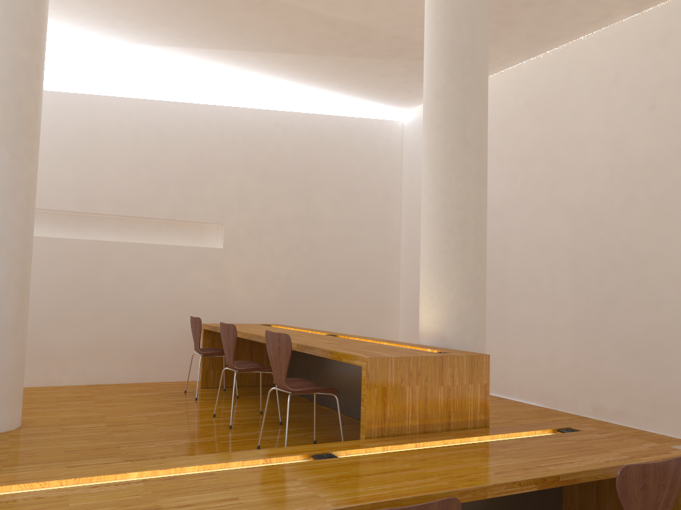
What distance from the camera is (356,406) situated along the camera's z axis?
436cm

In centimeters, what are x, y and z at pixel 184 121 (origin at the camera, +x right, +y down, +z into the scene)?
(-162, -140, 614)

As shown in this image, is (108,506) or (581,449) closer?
(108,506)

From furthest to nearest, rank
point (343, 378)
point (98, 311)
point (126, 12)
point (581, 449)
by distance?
point (98, 311)
point (126, 12)
point (343, 378)
point (581, 449)

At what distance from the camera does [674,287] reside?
162 inches

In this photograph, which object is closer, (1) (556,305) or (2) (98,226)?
(1) (556,305)

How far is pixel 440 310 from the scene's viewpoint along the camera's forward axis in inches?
144

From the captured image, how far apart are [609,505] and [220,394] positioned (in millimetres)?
3315

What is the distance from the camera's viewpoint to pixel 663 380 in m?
4.15

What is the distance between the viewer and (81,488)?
1967mm

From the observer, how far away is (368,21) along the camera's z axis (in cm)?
493

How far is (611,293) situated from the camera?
15.0 feet

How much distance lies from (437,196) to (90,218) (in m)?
3.78

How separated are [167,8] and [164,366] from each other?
3.35 m

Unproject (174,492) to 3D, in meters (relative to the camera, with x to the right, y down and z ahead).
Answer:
(-0.55, 0.79, 1.95)

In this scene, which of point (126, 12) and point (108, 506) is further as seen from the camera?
point (126, 12)

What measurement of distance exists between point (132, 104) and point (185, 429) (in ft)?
11.5

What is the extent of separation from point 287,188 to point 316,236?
0.63 m

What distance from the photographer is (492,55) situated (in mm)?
5456

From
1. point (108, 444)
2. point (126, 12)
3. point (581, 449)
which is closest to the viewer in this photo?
point (581, 449)

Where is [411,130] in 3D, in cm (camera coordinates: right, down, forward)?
(87, -153, 722)

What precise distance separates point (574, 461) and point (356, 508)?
1114mm

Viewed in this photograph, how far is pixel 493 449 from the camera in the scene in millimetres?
2649
